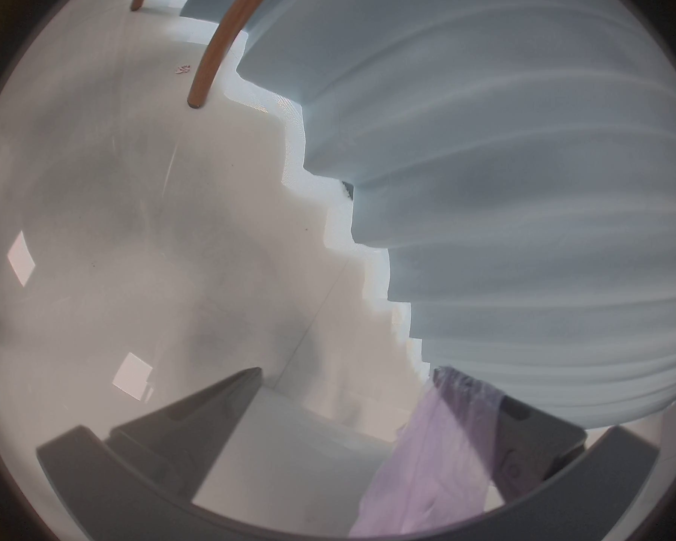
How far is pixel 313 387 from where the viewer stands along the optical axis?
1.082 ft

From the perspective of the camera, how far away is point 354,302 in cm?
44.2

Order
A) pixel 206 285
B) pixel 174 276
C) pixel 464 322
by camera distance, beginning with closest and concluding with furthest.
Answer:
pixel 174 276 < pixel 206 285 < pixel 464 322

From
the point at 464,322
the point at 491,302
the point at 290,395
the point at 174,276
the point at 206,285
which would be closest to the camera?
the point at 174,276

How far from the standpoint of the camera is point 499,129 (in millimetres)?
187

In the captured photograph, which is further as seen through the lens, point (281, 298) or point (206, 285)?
point (281, 298)

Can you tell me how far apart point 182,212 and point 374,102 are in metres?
0.289

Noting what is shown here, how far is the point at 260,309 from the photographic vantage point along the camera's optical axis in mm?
272

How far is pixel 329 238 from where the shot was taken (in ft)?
1.291

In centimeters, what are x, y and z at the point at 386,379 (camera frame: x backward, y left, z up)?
(-54.3, -15.1, -34.1)

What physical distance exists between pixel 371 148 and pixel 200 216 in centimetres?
26.0

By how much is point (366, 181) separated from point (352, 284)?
22.7 centimetres

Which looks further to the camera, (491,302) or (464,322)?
(464,322)

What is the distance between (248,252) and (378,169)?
0.271 m

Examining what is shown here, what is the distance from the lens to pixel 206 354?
20.6cm

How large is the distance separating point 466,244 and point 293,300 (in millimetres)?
374

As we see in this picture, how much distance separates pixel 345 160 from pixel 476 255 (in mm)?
329

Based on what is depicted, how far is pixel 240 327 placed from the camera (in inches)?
9.66

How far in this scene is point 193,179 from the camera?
206mm

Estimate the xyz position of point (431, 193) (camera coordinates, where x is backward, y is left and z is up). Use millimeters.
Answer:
(-291, -155, 130)

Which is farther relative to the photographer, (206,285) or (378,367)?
(378,367)

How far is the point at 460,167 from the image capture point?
0.259m

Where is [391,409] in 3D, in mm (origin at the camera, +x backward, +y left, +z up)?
(-563, -182, -483)
